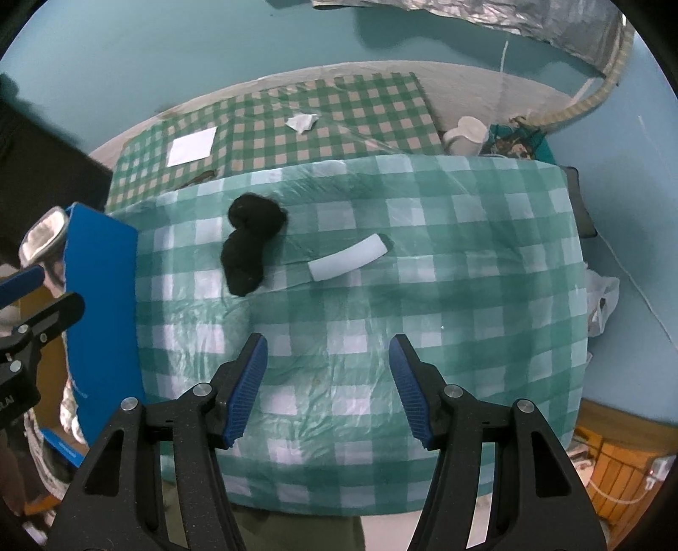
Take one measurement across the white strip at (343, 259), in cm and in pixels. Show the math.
True span ≈ 6.9 cm
Edges: (311, 274), (383, 243)
Apparent span = sqrt((383 - 311)^2 + (274 - 243)^2) = 78 px
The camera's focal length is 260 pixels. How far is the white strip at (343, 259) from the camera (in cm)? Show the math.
Distance from the camera = focal length * true span / apparent span = 260 * 6.9 / 78 = 23.0 cm
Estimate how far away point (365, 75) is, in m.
0.634
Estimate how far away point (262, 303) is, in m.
0.245
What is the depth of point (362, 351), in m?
0.228
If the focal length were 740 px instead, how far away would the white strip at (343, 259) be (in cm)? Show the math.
Distance from the camera = focal length * true span / apparent span = 740 * 6.9 / 78 = 65.5 cm
